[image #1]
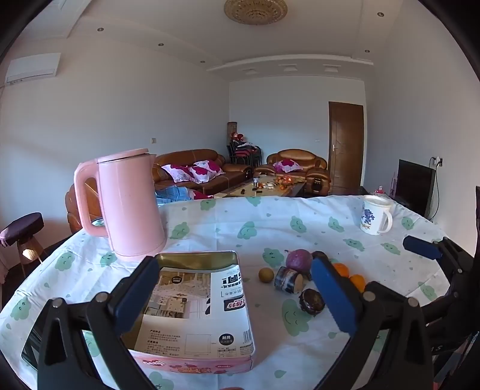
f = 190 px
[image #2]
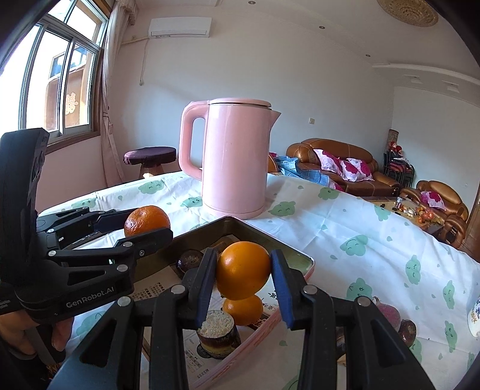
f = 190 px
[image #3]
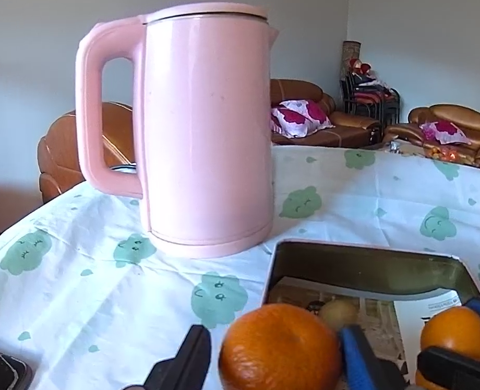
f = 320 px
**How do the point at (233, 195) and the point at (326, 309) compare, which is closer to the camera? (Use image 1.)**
the point at (326, 309)

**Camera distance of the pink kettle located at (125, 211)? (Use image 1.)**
0.33 m

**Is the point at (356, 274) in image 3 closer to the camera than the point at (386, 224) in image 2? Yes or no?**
yes

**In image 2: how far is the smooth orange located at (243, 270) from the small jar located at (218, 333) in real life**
0.07 m

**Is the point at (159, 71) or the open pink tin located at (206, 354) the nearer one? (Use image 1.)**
the open pink tin located at (206, 354)

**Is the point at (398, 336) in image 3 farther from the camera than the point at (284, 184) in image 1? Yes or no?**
no

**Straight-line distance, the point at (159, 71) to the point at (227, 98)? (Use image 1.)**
2.34 m

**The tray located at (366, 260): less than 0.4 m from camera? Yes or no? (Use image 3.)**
yes

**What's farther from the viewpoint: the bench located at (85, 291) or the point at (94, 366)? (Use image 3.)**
the bench located at (85, 291)

